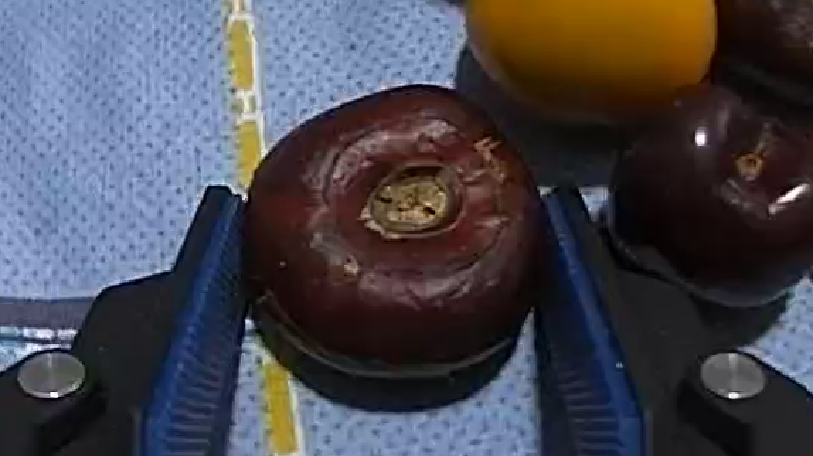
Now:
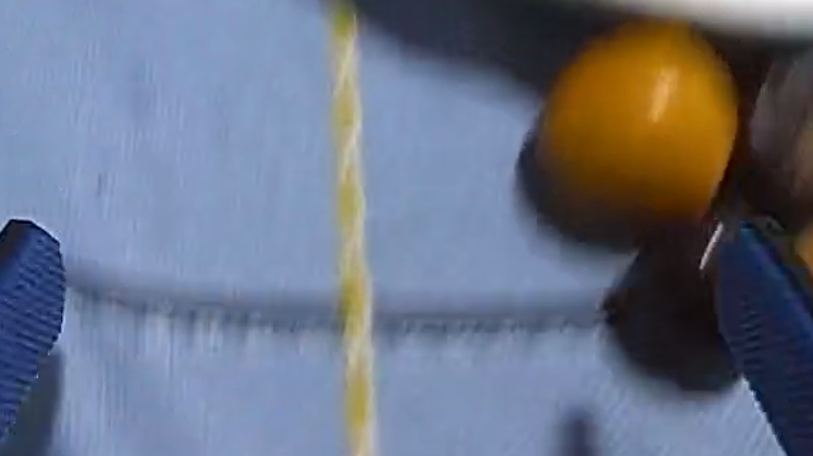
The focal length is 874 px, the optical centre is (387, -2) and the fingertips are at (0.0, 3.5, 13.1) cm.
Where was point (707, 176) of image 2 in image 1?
[689, 47]
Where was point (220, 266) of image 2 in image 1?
[107, 251]
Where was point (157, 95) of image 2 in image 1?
[36, 73]
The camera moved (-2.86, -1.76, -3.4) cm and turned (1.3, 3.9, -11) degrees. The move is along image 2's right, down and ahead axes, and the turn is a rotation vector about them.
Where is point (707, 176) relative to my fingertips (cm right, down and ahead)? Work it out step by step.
In image 1: (689, 47)
Lens distortion: too large to triangulate
Depth by eye ≈ 15.6 cm
Right of the camera ≈ 6.1 cm
Down from the camera ≈ 3.4 cm
Offset = (right, down, depth) - fingertips = (6.1, 3.4, 15.6) - (0.0, 3.5, 13.1) = (6.1, -0.1, 2.5) cm
Between the fingers? no
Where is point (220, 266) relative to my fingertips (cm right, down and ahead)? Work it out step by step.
In image 1: (107, 251)
Lens distortion: large, but it has little effect on this depth
With the camera's turn undone = (107, 251) rotated by (-1.3, -3.9, 11) degrees = (-9, 214)
Shift in x = -9 - 220 = -229 px
Pixels from centre = -9 - 387 = -396 px
Depth = (focal length · move right - pixels from centre · move ahead) / shift = (874 · (-2.86) - (-396) · (-3.4)) / (-229) = (-2499.64 - 1346.4) / (-229) = -3846.04 / (-229) = 16.8 cm
Right of the camera ≈ -3.4 cm
Down from the camera ≈ 5.4 cm
Offset = (right, down, depth) - fingertips = (-3.4, 5.4, 16.8) - (0.0, 3.5, 13.1) = (-3.4, 1.9, 3.7) cm
Between the fingers? no
